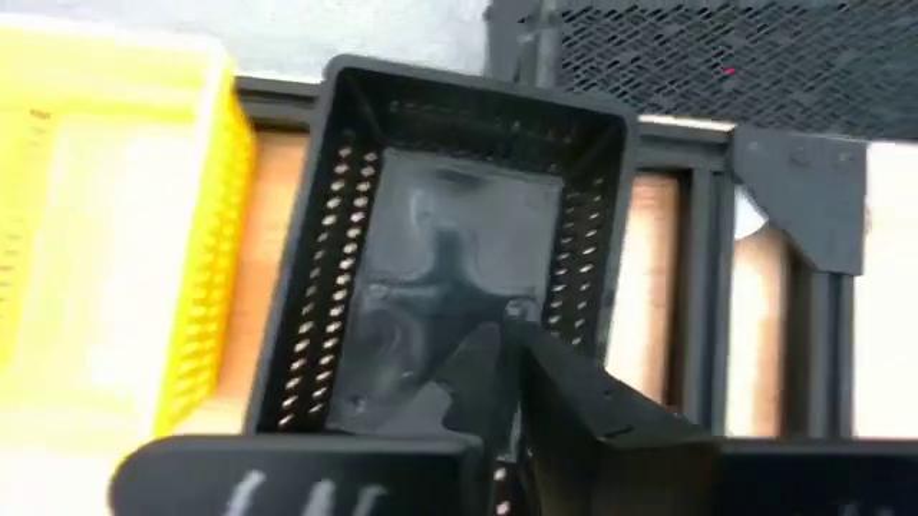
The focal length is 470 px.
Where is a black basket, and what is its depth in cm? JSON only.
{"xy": [456, 224], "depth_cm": 20.9}
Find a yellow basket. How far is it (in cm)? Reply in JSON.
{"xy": [129, 138], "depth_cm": 21.3}
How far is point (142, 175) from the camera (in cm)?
21.3
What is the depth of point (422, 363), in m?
0.202
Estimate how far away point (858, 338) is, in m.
0.204
